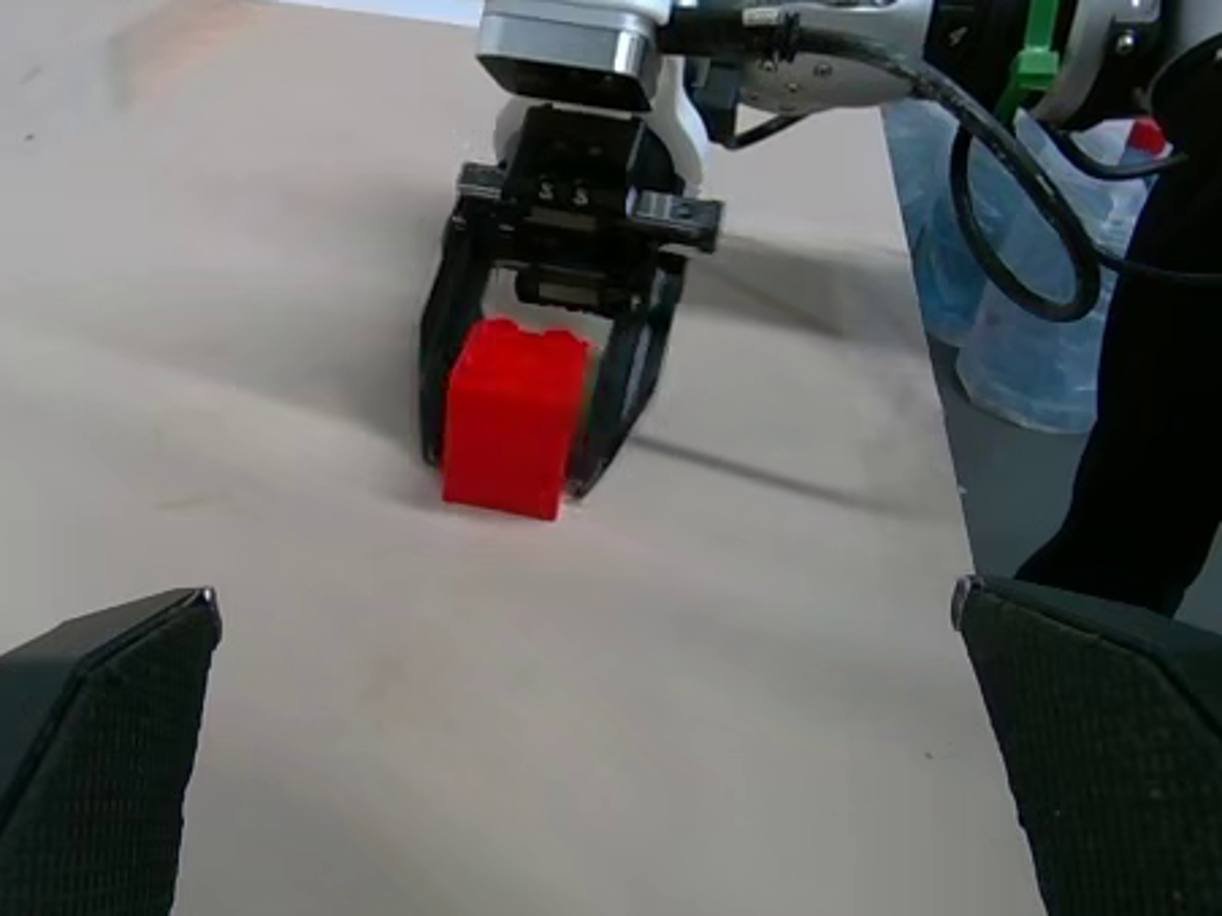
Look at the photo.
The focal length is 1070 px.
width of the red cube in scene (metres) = 0.032
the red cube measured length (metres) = 0.048
